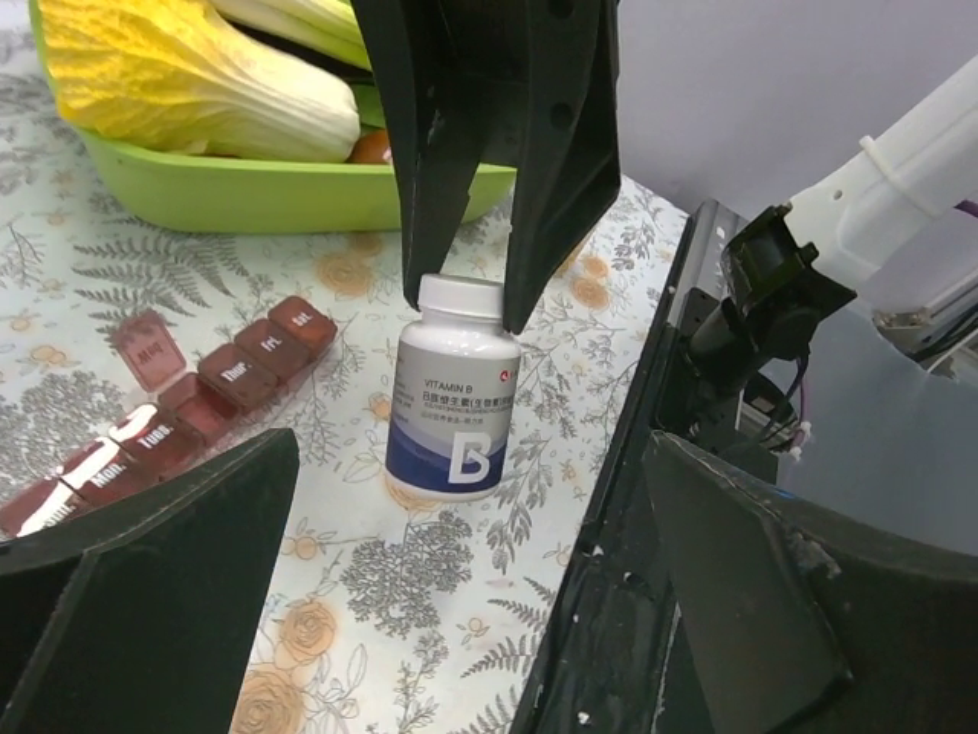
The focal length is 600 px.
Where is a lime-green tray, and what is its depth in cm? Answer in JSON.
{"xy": [178, 191], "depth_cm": 36.8}
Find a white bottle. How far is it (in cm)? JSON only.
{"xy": [456, 355], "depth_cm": 22.1}
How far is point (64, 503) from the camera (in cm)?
27.2
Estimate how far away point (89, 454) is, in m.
0.29
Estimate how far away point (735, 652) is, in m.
0.10
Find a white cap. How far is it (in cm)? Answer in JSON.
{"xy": [463, 297], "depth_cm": 22.5}
